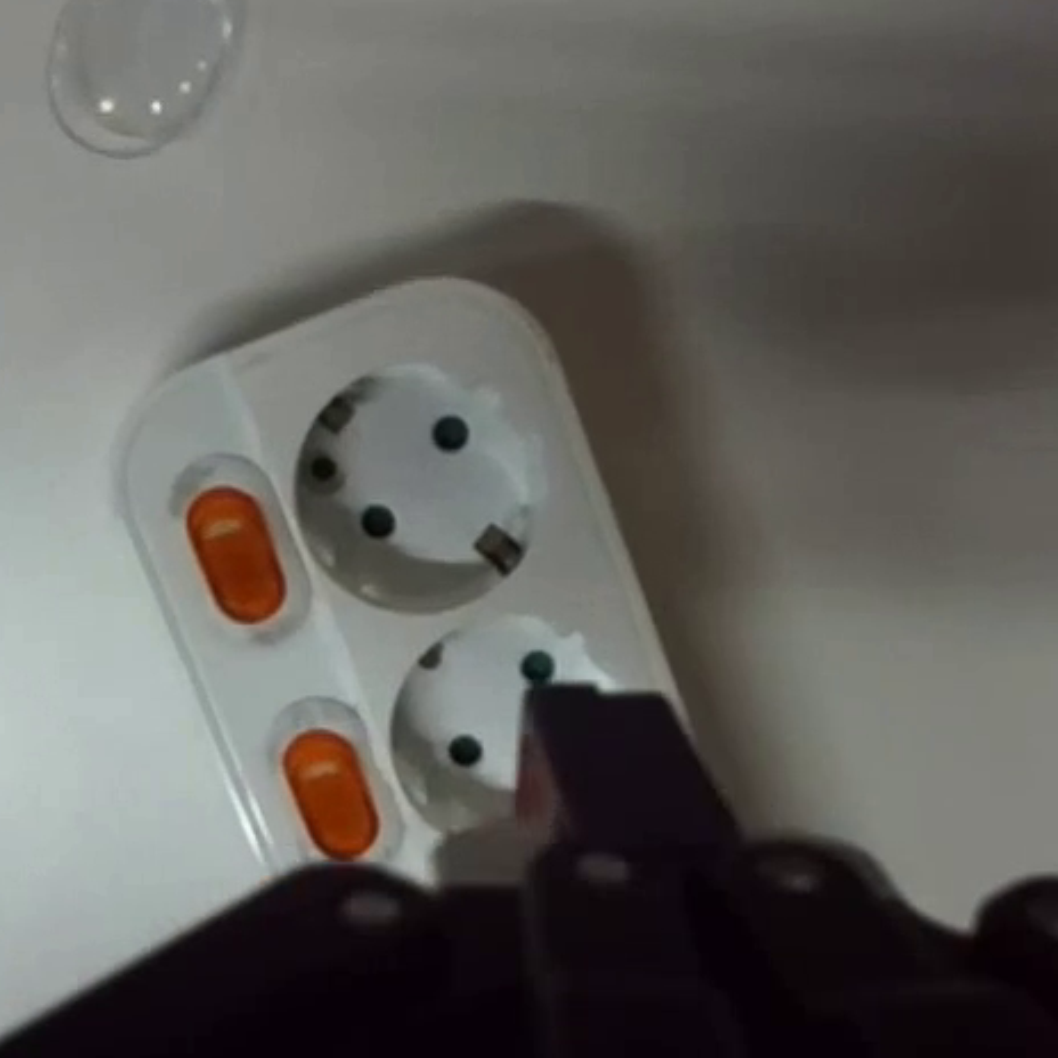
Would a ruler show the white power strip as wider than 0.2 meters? no
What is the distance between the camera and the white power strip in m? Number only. 0.279
